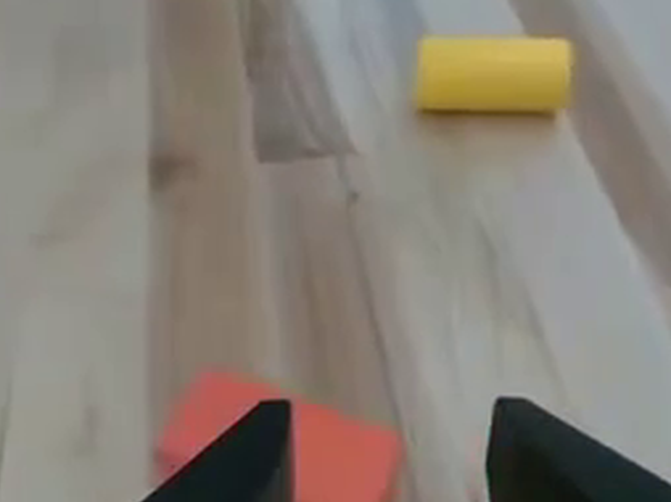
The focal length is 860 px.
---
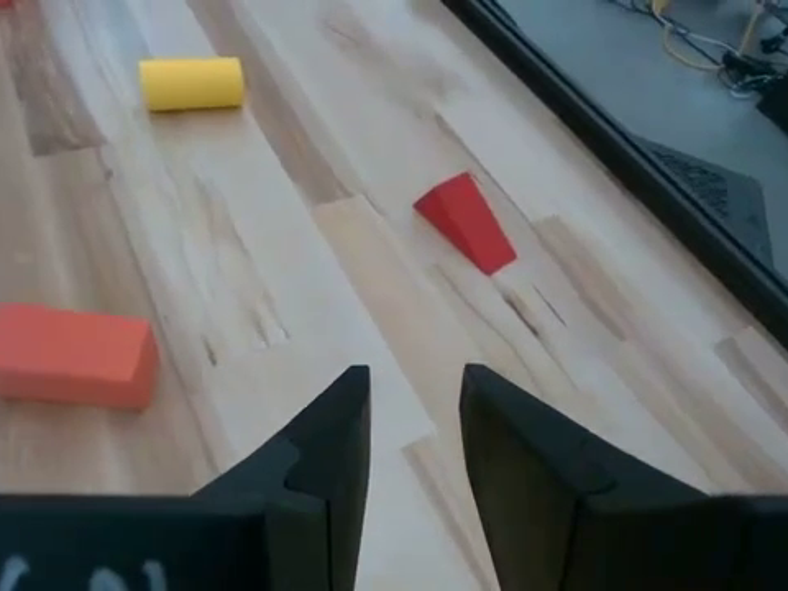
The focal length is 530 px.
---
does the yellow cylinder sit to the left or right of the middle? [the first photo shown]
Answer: Right.
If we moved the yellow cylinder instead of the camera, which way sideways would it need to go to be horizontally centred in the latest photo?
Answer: Right.
